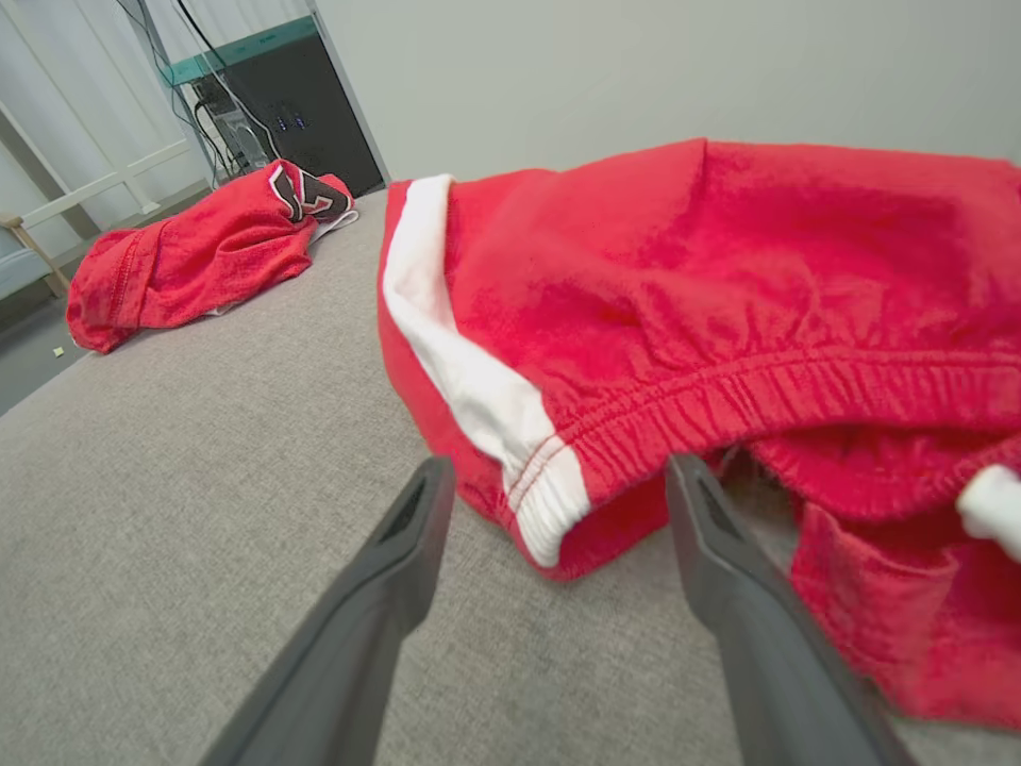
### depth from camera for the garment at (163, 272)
34.3 cm

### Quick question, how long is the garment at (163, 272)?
21.1 cm

